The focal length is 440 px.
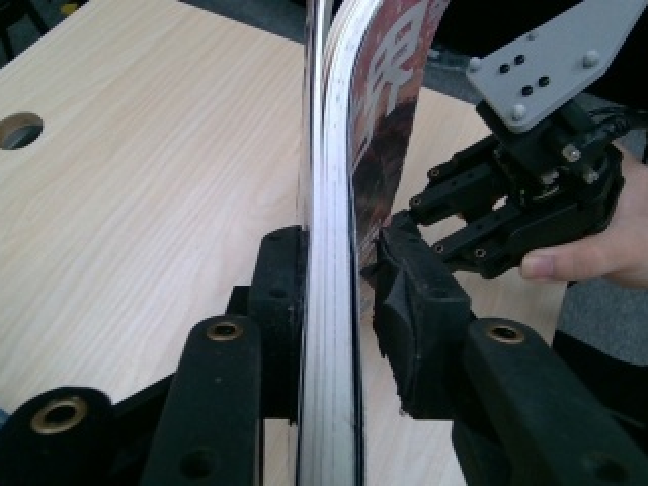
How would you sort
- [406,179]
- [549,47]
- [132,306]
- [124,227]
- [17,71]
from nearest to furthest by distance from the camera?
[549,47] < [132,306] < [124,227] < [406,179] < [17,71]

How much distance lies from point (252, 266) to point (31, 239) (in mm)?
191

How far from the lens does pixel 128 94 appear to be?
0.446 m

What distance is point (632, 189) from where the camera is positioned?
23.2 centimetres

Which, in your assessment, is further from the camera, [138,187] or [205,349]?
[138,187]

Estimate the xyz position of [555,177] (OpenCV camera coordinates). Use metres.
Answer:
(0.110, -0.031, 0.213)

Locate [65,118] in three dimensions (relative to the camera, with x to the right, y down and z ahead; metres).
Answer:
(-0.260, -0.125, 0.428)

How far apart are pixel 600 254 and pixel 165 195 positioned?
32.8cm

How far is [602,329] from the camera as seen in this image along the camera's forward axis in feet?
3.794

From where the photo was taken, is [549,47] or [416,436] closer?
[549,47]

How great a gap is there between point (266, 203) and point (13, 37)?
1.343m

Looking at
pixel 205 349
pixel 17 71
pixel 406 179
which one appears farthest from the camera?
pixel 17 71

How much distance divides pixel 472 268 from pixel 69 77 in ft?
1.497

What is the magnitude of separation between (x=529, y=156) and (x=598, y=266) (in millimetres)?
71

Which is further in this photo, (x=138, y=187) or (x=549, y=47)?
(x=138, y=187)

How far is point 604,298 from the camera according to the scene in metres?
1.194

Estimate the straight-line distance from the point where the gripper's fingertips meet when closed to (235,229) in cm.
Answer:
27.1

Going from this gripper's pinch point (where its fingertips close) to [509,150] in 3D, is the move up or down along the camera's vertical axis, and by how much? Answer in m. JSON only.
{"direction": "up", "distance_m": 0.049}

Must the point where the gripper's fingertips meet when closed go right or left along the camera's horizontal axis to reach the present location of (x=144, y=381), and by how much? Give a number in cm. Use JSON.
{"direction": "left", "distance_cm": 13.3}

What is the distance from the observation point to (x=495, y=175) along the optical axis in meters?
0.249

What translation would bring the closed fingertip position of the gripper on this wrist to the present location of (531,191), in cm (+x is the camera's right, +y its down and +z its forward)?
(9.9, -3.3, 10.9)

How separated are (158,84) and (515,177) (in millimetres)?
376

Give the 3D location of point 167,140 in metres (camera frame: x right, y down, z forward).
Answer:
(-0.152, -0.099, 0.417)

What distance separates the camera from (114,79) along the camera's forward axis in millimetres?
456

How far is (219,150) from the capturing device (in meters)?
0.414

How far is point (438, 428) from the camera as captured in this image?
0.977ft

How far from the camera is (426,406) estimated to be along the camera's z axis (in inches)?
3.18
